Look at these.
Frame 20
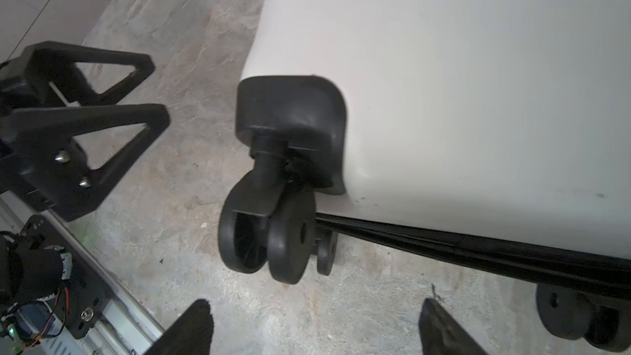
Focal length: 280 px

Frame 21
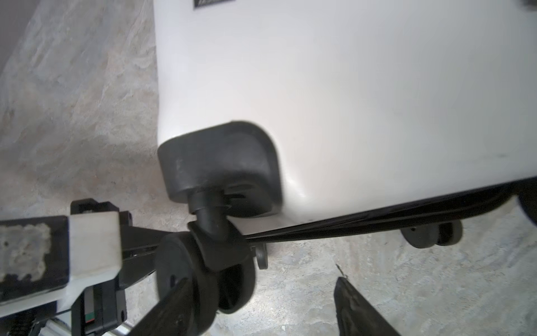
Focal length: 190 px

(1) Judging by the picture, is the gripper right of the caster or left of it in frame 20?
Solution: left
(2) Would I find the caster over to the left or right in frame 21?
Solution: right
